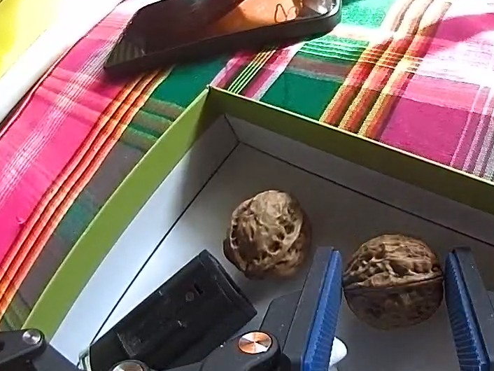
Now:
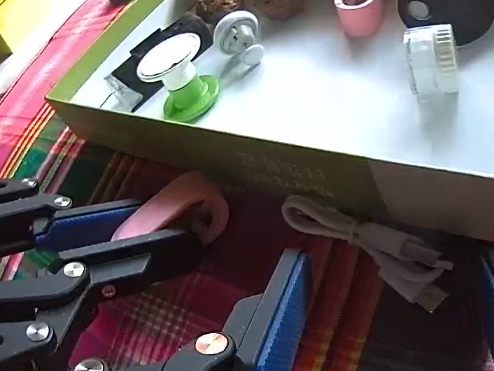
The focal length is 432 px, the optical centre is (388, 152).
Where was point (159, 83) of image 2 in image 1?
out of view
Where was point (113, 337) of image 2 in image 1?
out of view
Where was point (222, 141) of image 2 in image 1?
out of view
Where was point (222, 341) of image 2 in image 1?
on the gripper
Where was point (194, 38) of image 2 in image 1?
out of view
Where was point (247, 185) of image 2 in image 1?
out of view
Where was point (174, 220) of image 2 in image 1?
out of view
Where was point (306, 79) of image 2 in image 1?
out of view
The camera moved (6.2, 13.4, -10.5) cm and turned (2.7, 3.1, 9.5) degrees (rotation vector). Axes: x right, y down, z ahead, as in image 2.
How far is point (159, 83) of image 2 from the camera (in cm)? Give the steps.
Match in image 1: out of view, so can't triangulate
Depth by eye ≈ 21.7 cm
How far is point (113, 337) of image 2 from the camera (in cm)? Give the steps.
Match in image 1: out of view, so can't triangulate
Depth by eye ≈ 13.1 cm
